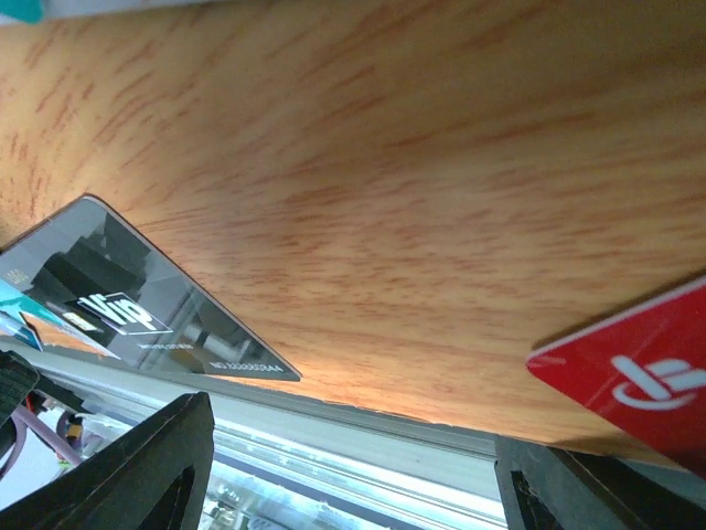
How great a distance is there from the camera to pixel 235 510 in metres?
0.655

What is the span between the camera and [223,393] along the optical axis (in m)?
0.175

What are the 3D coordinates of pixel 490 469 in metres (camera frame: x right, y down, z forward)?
(0.034, 0.051, 0.105)

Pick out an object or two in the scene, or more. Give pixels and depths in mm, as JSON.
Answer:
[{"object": "red card", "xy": [640, 375], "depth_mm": 45}, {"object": "black card", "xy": [121, 298], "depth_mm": 99}]

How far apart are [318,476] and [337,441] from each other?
0.041 meters

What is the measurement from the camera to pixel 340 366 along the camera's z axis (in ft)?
0.259

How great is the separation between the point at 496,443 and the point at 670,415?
0.169 ft

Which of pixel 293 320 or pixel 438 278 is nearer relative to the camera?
pixel 438 278

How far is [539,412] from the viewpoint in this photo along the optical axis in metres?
0.062

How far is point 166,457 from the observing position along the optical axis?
0.243ft

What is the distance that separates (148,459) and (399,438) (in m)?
0.074

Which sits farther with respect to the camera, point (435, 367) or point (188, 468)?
point (188, 468)

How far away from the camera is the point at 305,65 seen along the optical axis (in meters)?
0.034

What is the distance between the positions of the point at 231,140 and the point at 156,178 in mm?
17

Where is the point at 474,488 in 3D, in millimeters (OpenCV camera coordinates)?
(31, 56, 106)

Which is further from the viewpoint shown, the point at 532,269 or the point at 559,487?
the point at 559,487

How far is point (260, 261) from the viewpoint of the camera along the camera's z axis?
6.1cm

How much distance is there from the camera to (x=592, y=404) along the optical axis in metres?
0.053
